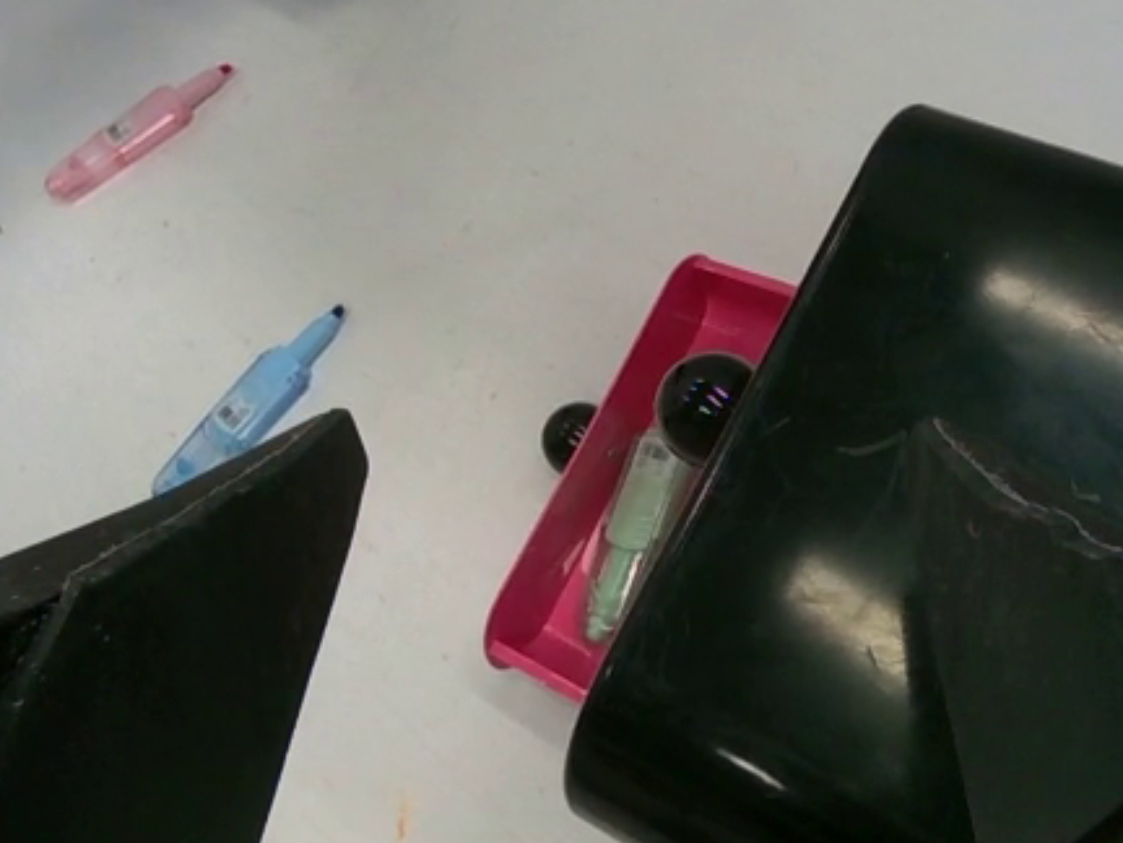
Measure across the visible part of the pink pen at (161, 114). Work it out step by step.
Real size ≈ 11.6 cm
Opposite edges: (50, 191), (232, 65)
Size in the image = √((232 − 50)² + (191 − 65)²) = 221 px
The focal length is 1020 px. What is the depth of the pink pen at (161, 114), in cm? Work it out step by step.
Depth = focal length × real size / size in the image = 1020 × 11.6 / 221 = 53.5 cm
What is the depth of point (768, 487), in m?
0.219
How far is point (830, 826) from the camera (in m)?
0.192
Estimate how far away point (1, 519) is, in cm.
47.3
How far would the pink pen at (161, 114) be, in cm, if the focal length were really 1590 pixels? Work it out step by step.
Depth = focal length × real size / size in the image = 1590 × 11.6 / 221 = 83.5 cm
